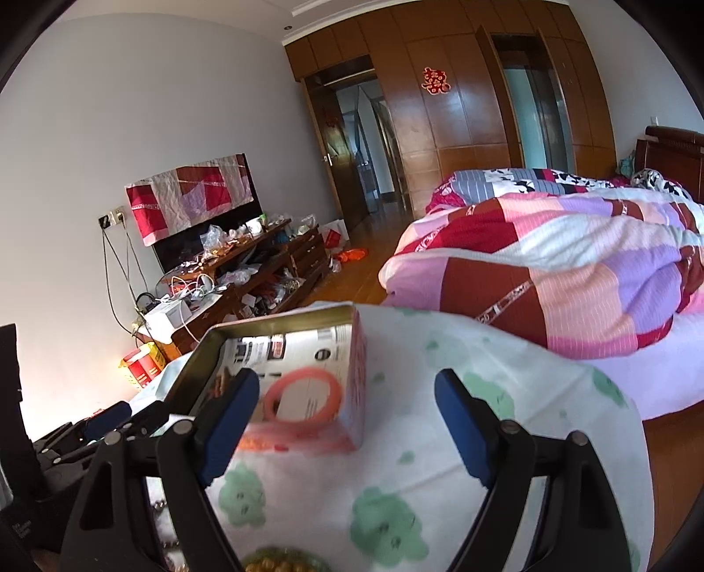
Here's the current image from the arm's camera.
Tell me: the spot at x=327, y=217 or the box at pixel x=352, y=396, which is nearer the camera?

box at pixel x=352, y=396

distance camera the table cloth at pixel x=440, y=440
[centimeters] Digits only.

17.3

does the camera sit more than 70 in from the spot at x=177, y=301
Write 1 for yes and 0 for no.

0

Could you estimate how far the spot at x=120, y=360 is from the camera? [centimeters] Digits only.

107.1

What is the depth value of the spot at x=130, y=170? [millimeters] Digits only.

1063

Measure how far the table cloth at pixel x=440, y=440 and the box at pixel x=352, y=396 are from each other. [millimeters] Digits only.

76

